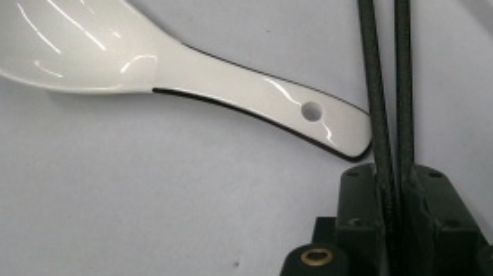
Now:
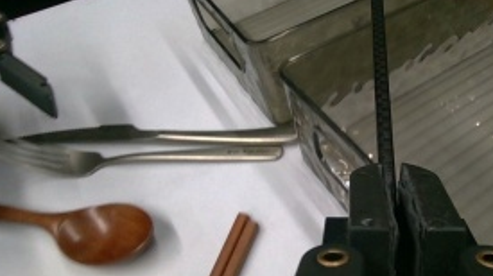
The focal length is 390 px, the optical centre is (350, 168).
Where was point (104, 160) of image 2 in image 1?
out of view
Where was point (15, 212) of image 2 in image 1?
out of view
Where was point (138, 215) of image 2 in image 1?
out of view
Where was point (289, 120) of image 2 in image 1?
out of view
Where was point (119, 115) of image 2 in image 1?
out of view
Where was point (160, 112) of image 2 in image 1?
out of view
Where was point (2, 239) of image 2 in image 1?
out of view
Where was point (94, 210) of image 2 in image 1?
out of view
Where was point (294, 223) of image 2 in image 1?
out of view
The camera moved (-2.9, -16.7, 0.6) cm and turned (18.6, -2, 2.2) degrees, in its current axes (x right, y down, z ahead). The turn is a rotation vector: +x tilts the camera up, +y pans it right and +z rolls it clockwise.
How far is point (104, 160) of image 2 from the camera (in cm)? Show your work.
In image 1: out of view, so can't triangulate
Estimated depth ≈ 27.8 cm
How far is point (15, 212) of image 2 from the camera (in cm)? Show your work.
In image 1: out of view, so can't triangulate
Estimated depth ≈ 24.7 cm
